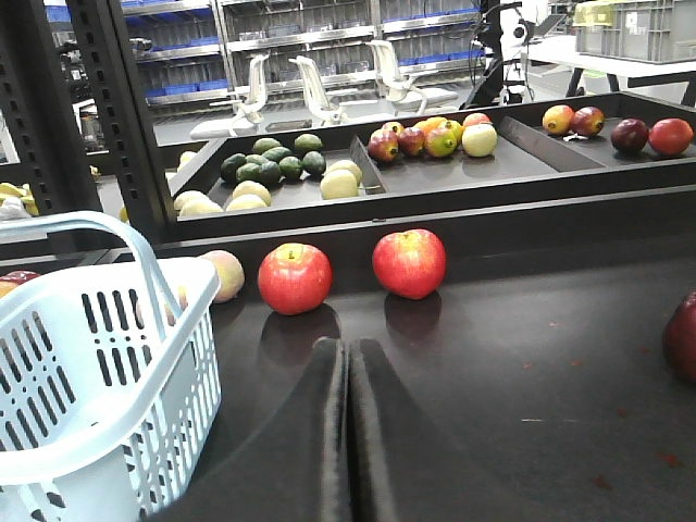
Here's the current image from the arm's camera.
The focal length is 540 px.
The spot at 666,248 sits 776 mm from the camera.
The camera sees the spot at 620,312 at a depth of 636 mm.
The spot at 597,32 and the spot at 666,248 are 1981 mm apart.
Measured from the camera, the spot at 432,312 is 686 mm away.
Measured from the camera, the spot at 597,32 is 2386 mm away.
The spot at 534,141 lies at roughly 1306 mm from the camera.
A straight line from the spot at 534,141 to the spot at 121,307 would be 1064 mm long.
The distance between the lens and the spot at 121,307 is 562 mm.
